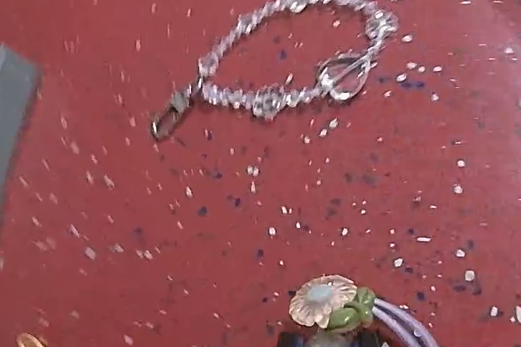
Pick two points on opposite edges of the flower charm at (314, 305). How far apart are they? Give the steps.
Actual size: about 2.0 cm
Endpoints: (298, 323), (343, 276)
Size in pixels = sqrt((343 - 298)^2 + (323 - 276)^2) = 65 px
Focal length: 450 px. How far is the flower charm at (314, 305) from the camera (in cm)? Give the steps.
Distance = focal length * actual size / size in pixels = 450 * 2.0 / 65 = 13.8 cm
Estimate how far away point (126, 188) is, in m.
0.18
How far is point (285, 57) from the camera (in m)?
0.17
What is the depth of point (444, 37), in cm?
15.0
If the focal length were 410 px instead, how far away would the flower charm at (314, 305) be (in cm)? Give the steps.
Distance = focal length * actual size / size in pixels = 410 * 2.0 / 65 = 12.6 cm
